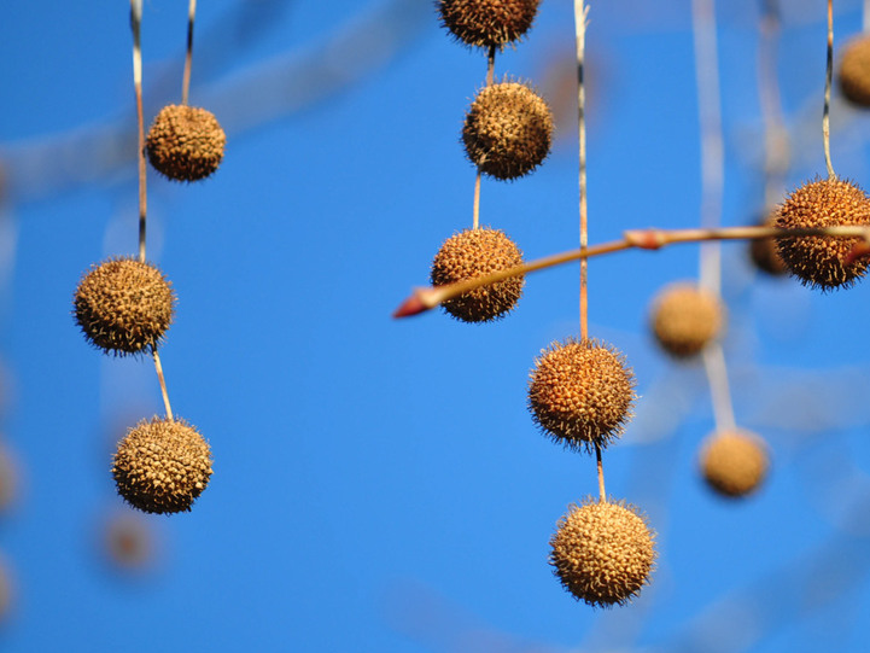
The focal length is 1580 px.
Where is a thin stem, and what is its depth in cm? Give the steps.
Location: (161, 380)
Edges: (153, 345), (170, 419)
Size in the image = sqrt((170 - 153)^2 + (419 - 345)^2) = 76 px
Actual size ≈ 2.1 cm
Distance from the camera = focal length * actual size / size in the image = 1580 * 2.1 / 76 = 43.7 cm
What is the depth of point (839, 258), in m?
0.397
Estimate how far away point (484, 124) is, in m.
0.422
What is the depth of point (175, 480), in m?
0.437
